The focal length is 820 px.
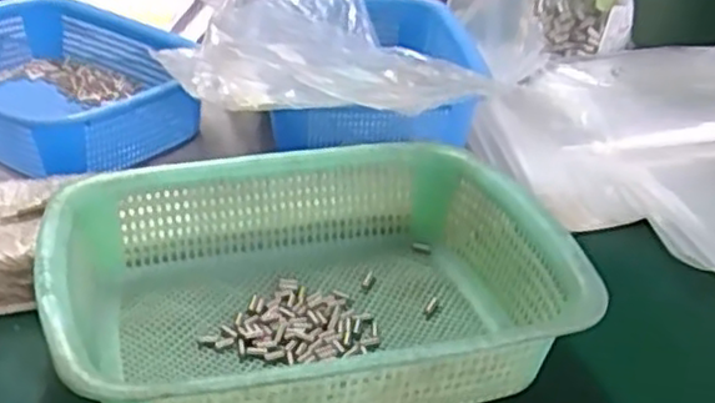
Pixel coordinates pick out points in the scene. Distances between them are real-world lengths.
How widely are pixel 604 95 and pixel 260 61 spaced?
13.11 inches

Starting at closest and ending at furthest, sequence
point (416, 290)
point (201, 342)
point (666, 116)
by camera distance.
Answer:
point (201, 342)
point (416, 290)
point (666, 116)

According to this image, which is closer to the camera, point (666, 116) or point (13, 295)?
point (13, 295)

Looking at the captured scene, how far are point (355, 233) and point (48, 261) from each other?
233 mm

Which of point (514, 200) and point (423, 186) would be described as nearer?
point (514, 200)

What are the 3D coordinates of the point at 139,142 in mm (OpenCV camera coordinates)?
(-193, -51, 717)

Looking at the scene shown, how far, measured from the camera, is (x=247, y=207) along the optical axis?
566mm

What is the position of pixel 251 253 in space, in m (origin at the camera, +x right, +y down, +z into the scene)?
(-0.076, 0.037, 0.575)

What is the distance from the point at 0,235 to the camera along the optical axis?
0.541 meters

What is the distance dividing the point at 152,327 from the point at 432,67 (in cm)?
35.7

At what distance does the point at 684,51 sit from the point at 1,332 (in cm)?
71.6

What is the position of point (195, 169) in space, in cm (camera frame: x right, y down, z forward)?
(-10.9, -2.1, 54.4)

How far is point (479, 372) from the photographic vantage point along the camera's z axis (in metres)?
0.438

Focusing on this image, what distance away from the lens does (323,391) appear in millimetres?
407

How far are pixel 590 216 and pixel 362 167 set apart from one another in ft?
0.636

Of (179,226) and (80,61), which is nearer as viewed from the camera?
(179,226)

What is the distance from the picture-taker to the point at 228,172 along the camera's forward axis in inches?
21.89

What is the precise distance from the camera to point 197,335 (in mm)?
508

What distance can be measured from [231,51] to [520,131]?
11.01 inches

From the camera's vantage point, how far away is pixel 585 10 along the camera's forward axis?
881 millimetres

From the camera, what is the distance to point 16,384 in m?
0.474

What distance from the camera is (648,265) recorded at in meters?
0.625

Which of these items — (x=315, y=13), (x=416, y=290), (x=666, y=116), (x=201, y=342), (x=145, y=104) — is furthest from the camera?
(x=315, y=13)
